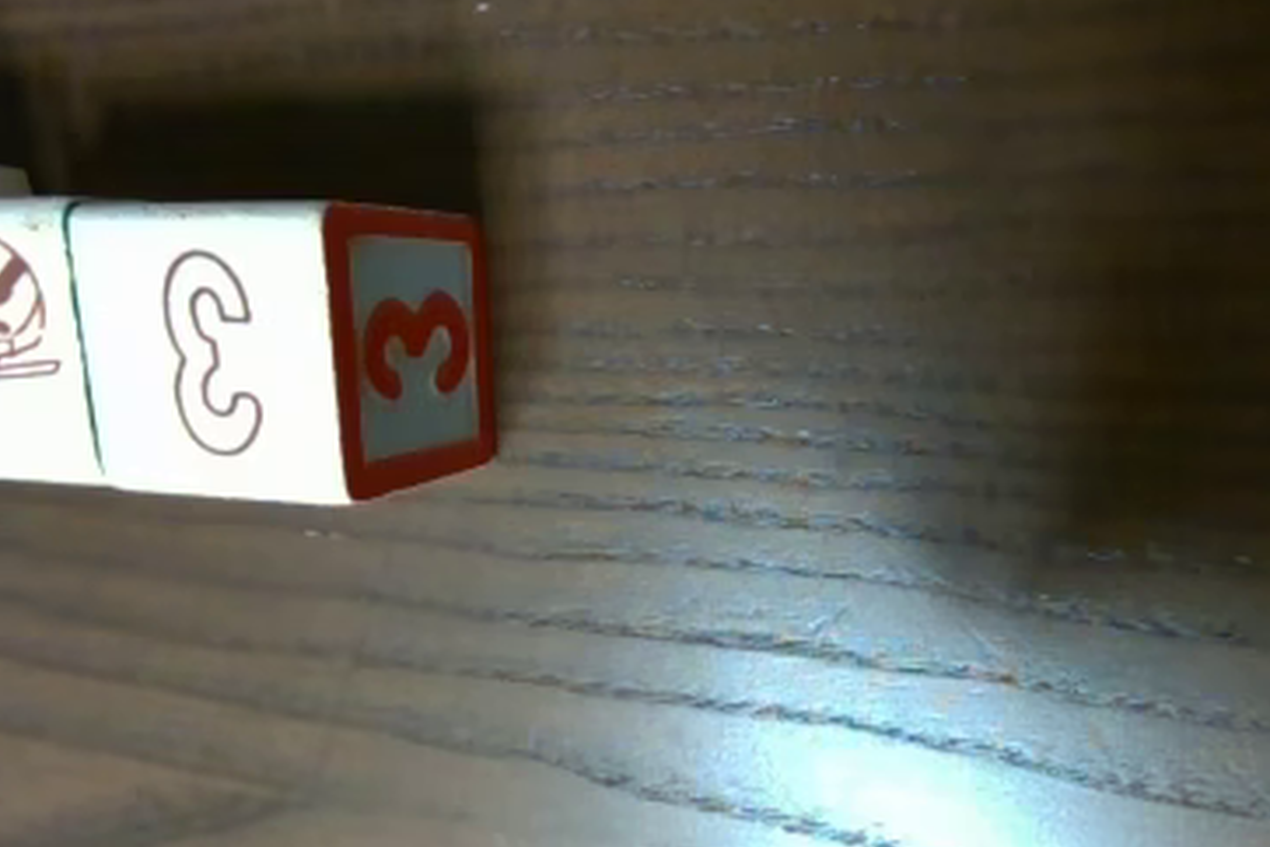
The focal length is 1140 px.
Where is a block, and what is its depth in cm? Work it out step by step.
Location: (285, 316)
Opposite edges: (283, 204), (283, 498)
Size in pixels = 498 - 204 = 294 px
True size ~ 2.8 cm
Distance from the camera = focal length * true size / size in pixels = 1140 * 2.8 / 294 = 10.9 cm
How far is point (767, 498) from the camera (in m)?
0.131
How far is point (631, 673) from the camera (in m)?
0.142
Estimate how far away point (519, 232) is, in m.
0.131
